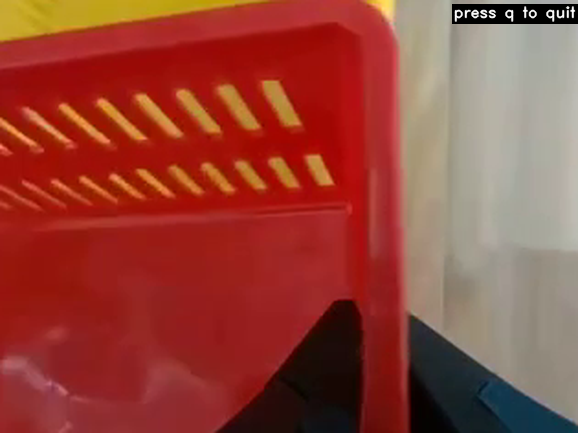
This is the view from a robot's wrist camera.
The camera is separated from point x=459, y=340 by 25.3 cm.
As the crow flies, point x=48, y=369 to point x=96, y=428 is 2.4 cm.
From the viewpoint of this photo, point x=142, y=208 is 17.8 cm away.
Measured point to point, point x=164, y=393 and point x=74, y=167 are 7.1 cm apart.
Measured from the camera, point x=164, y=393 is 17.6 cm away.
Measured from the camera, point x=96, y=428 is 17.9 cm away.
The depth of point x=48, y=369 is 18.5 cm.
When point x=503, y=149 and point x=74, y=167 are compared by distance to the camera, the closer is point x=74, y=167.
